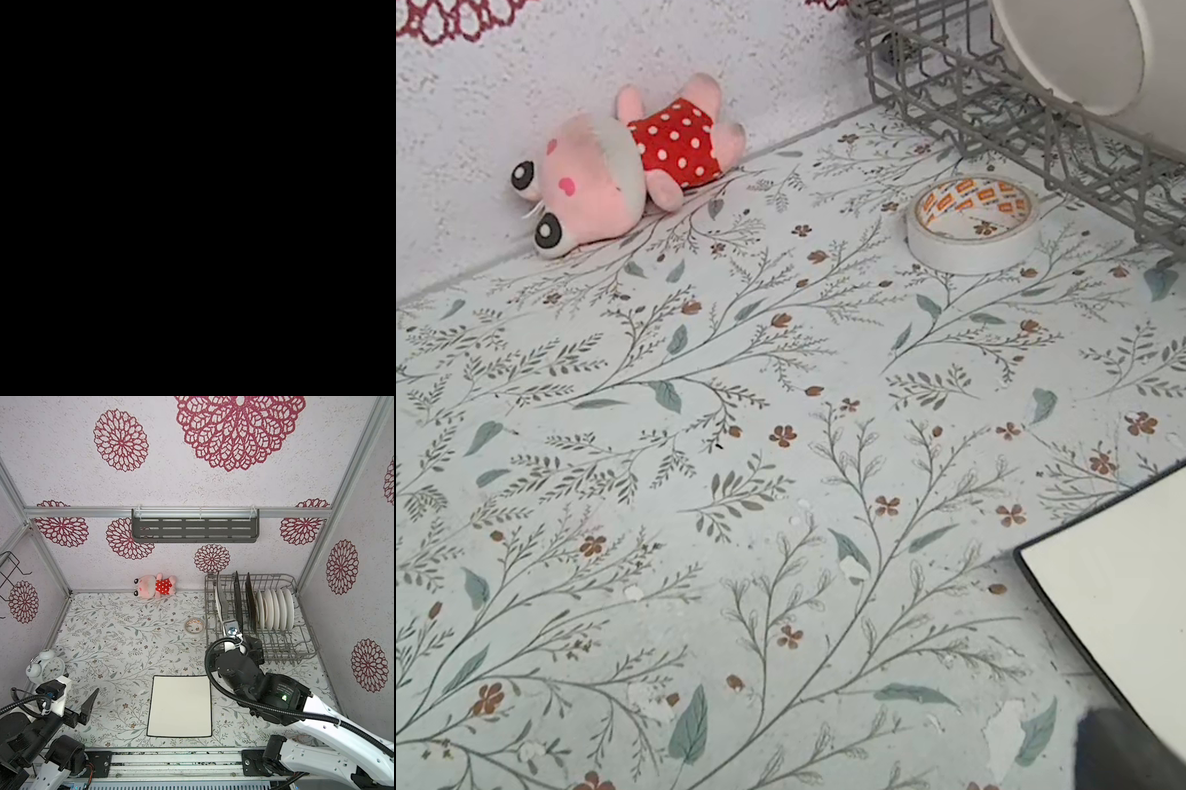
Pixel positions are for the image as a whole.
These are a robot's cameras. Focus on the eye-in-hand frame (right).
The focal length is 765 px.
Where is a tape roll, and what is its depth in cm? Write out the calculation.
Pixel: (975, 210)
Edge pixels: (904, 225), (1033, 225)
Size in pixels = 1033 - 904 = 129 px
Actual size ≈ 8.9 cm
Depth = focal length × actual size / size in pixels = 765 × 8.9 / 129 = 52.8 cm
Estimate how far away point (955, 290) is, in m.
0.54
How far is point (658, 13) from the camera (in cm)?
70.5
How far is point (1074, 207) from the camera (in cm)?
58.2
